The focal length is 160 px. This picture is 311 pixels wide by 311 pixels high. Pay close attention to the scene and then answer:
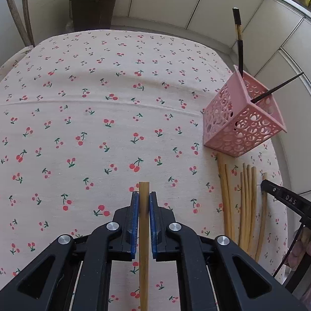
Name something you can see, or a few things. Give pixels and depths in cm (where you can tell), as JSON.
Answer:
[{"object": "cherry-print tablecloth", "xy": [84, 125], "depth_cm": 18.2}, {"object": "dark plant pot", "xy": [92, 11]}]

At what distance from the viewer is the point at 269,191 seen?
0.663 feet

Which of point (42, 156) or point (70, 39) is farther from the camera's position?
point (70, 39)

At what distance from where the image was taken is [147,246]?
11.4 centimetres

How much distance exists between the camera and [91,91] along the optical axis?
20.5cm

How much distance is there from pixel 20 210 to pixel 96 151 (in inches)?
4.82

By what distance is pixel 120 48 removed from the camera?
0.827 ft

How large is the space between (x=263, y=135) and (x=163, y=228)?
0.172 metres

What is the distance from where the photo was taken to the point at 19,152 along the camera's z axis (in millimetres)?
143

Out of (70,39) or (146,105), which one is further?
(70,39)

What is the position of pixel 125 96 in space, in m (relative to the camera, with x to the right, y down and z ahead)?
(-0.043, -0.088, 0.215)

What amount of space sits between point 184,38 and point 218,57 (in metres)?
0.808

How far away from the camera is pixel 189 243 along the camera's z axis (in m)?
0.061

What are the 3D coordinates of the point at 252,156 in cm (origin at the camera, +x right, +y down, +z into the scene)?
(17.7, 0.0, 24.5)

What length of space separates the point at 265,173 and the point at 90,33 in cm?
48.5

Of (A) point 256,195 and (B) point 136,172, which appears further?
(A) point 256,195

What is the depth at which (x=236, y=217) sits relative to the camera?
0.193 m

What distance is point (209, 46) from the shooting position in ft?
3.078
